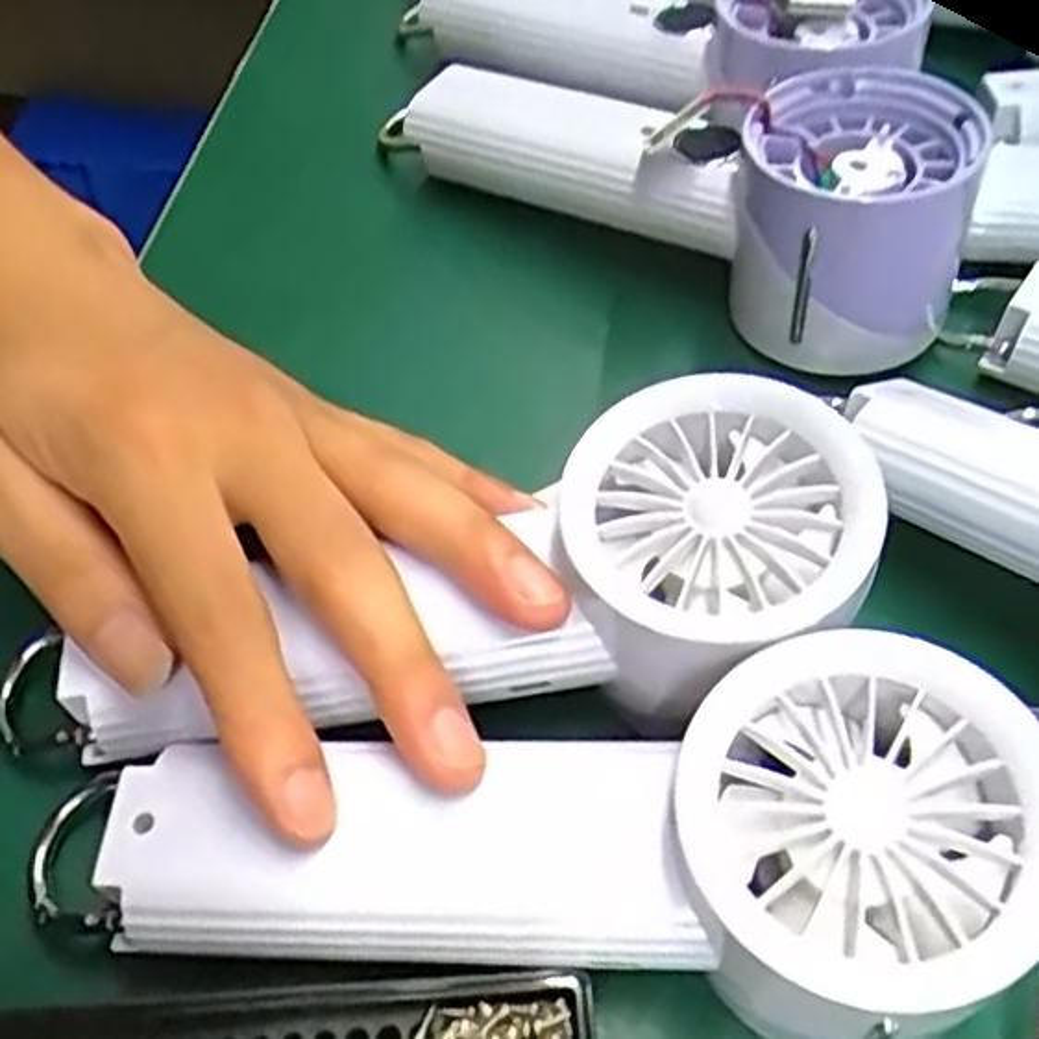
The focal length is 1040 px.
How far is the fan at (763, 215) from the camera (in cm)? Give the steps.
Edge pixels: (380, 146), (990, 150)
Physical span ~ 18.4 cm
Span in the image = sqrt((990 - 380)**2 + (150 - 146)**2) = 610 px
Distance = focal length * physical span / span in the image = 1040 * 18.4 / 610 = 31.4 cm
